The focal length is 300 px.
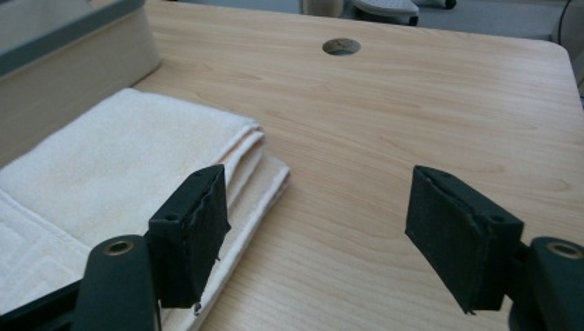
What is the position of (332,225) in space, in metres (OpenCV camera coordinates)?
(0.029, 0.041, 0.205)

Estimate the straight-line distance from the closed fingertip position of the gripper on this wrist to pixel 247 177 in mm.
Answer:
90

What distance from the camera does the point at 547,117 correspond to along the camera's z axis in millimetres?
262

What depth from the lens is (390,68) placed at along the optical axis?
336 millimetres

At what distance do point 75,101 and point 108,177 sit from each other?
0.542ft

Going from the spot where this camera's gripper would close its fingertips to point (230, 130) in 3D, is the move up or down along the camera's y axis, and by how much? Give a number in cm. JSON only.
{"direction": "up", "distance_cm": 3.2}

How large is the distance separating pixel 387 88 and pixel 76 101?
1.040 feet

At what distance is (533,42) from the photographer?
1.155 feet

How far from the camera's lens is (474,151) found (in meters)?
0.242

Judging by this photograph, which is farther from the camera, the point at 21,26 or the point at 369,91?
the point at 21,26

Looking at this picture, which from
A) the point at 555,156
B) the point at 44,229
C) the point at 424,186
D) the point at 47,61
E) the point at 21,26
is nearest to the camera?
the point at 424,186

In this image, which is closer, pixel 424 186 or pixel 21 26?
pixel 424 186

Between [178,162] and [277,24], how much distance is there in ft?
1.079

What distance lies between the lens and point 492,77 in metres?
0.309

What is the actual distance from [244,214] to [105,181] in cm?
9.0

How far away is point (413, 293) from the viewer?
17.1 centimetres

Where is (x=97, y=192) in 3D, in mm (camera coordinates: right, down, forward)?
(-118, 16, 181)

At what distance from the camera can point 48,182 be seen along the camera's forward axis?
0.186m

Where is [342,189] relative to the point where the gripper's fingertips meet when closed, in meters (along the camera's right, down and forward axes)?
(0.030, 0.009, 0.113)

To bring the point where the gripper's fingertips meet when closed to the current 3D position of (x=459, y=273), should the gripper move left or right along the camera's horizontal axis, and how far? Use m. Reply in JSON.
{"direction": "right", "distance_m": 0.033}

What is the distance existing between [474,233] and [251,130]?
15.2 cm

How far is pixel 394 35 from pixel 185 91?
27.6cm

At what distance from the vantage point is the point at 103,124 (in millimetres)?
212

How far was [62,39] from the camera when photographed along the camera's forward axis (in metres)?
0.268

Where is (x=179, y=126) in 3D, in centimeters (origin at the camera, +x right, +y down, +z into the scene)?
(-7.8, -2.8, 20.9)

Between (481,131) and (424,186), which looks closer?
(424,186)

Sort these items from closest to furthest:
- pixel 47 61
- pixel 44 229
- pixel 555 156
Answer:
pixel 44 229
pixel 555 156
pixel 47 61
